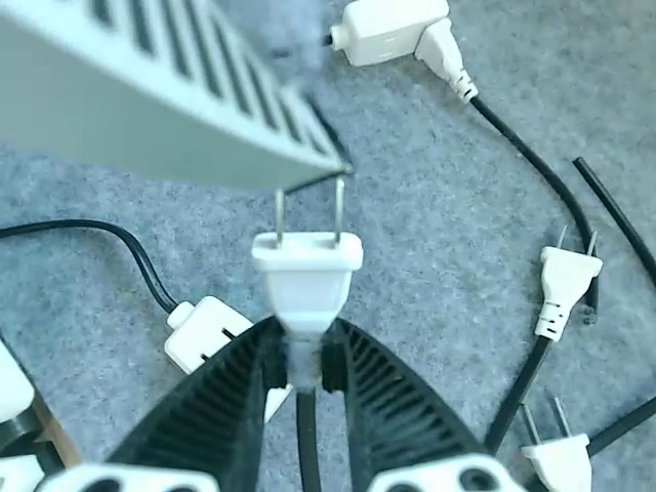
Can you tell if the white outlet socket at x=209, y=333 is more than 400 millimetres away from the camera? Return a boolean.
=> false
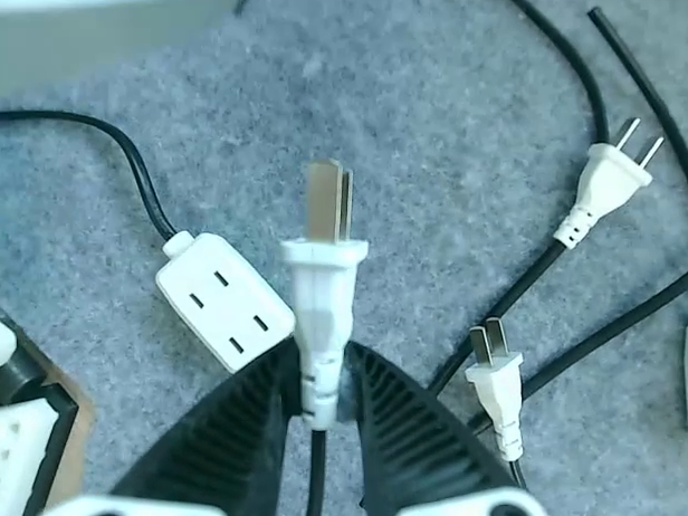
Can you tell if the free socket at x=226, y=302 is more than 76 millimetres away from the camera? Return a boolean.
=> true
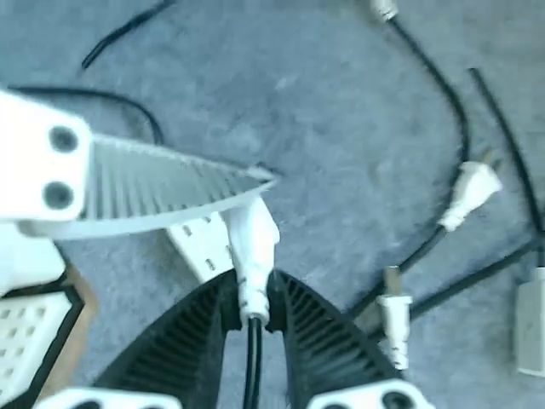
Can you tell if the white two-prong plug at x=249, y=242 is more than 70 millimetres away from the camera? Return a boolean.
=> true
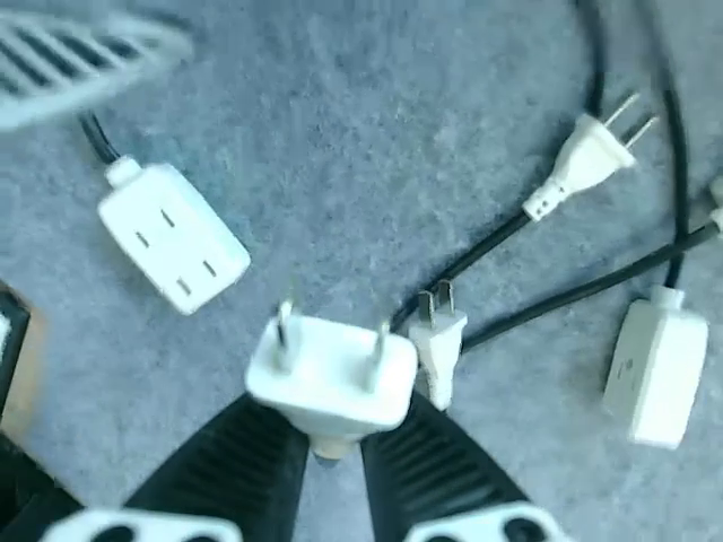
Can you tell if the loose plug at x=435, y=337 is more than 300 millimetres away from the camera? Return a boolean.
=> false
